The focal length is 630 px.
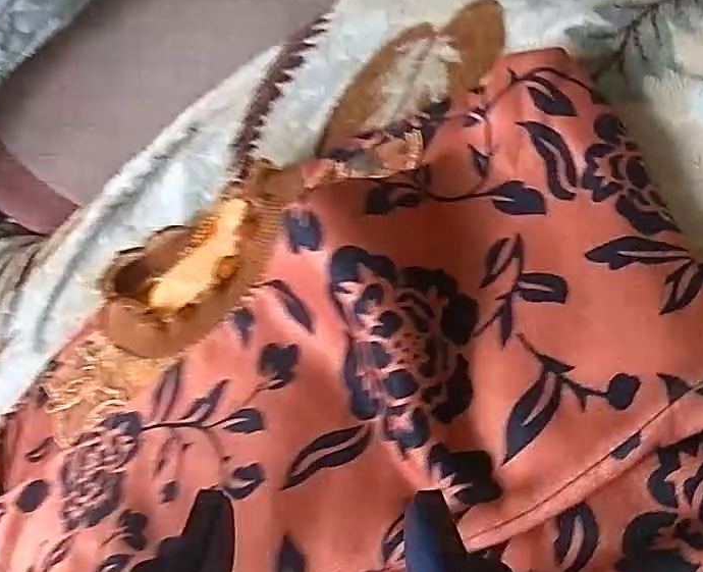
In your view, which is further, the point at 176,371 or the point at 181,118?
the point at 181,118

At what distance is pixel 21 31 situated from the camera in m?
0.444

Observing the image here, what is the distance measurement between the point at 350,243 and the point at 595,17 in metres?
0.175

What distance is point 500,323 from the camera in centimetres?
21.6

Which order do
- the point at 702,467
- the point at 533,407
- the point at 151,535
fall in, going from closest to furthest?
the point at 702,467 < the point at 533,407 < the point at 151,535

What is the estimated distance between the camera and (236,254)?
1.087 ft

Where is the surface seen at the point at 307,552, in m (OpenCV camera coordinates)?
(-0.015, 0.091, 0.202)

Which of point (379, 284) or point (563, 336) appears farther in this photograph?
point (379, 284)

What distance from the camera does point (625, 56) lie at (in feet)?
0.850

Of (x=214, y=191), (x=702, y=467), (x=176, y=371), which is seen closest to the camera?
(x=702, y=467)

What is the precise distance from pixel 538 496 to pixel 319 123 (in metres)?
0.272

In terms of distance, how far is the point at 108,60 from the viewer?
52.1cm

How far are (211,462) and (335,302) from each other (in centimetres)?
9.0

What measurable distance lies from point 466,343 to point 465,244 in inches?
1.74

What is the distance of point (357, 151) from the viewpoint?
31.7 cm

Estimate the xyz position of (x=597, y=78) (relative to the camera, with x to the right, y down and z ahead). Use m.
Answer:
(0.115, -0.098, 0.266)

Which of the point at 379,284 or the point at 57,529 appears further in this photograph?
the point at 57,529

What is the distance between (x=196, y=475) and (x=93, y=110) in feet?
1.395

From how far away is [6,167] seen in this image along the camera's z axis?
1.918ft

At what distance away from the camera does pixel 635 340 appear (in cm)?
17.6

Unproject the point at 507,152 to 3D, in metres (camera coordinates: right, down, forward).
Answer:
(0.065, -0.056, 0.251)

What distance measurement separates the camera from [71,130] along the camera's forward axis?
56.0 centimetres

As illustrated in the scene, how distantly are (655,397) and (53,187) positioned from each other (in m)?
0.604
